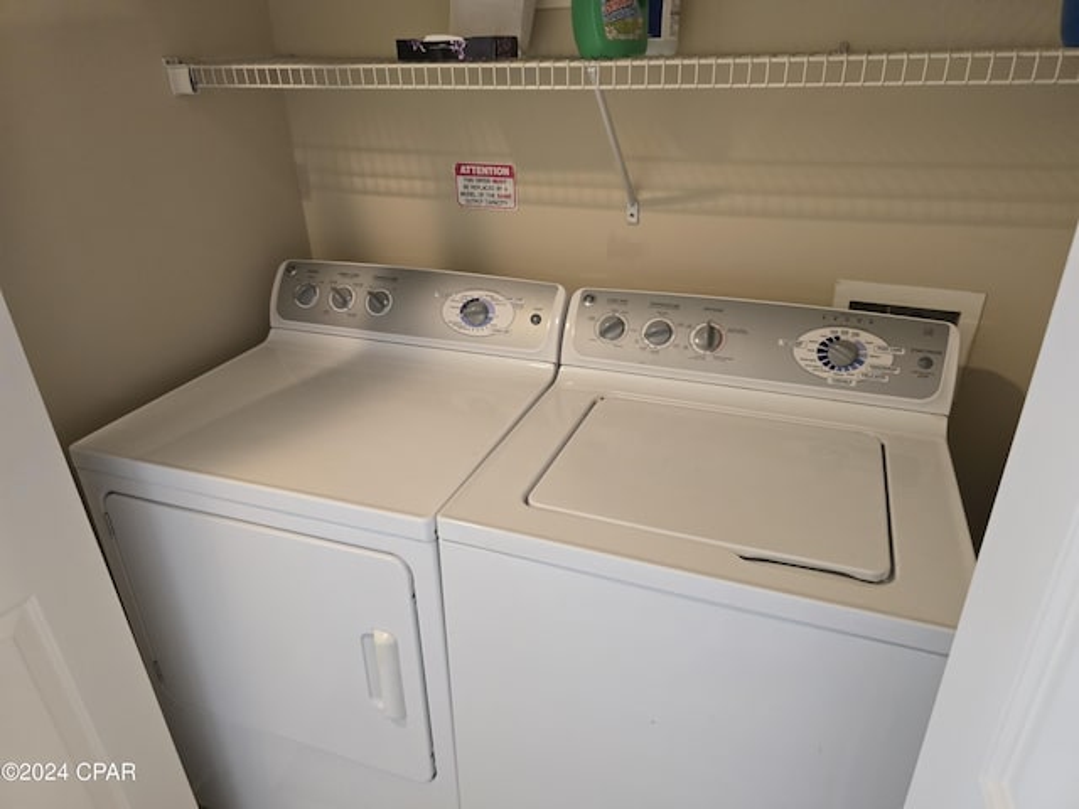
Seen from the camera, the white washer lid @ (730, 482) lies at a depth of 1.37 m.
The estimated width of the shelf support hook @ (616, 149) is 0.02 m.
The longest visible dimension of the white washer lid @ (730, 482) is 0.48 m.
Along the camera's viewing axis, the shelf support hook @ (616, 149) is 1.65 m out.
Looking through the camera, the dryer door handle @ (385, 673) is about 1.45 m away.
